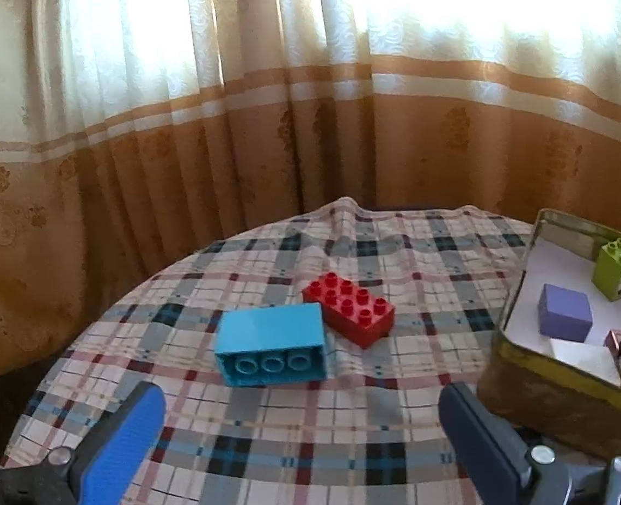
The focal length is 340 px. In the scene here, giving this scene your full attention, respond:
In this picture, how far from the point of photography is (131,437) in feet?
0.241

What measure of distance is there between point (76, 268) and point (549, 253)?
1.227 meters

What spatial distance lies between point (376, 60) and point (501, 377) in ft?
1.573

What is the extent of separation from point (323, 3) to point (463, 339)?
54.8 centimetres

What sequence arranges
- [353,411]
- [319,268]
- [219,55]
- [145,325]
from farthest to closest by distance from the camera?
[219,55] > [319,268] > [145,325] > [353,411]

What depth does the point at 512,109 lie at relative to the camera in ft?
1.352

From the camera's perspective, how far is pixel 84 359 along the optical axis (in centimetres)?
20.4

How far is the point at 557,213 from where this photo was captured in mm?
246

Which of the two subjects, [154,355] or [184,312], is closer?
[154,355]

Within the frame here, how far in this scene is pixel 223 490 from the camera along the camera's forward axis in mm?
130

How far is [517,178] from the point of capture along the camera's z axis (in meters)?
0.459

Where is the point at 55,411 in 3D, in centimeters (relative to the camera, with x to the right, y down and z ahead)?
(-17.7, 10.3, 15.9)

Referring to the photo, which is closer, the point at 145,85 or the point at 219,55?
the point at 219,55

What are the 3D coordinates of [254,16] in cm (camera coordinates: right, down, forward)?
(-9.4, -42.5, 47.8)

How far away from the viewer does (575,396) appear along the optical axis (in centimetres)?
11.1

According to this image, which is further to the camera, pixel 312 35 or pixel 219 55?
pixel 219 55

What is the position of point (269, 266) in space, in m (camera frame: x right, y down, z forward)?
(-0.037, 0.013, 0.301)

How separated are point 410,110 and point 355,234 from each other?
285 mm

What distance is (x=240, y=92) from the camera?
583 mm

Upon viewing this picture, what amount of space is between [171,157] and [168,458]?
0.797 m

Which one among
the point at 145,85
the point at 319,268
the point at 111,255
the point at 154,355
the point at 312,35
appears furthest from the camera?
the point at 111,255

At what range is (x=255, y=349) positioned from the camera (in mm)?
178

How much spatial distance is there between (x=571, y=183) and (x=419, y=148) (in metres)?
0.260
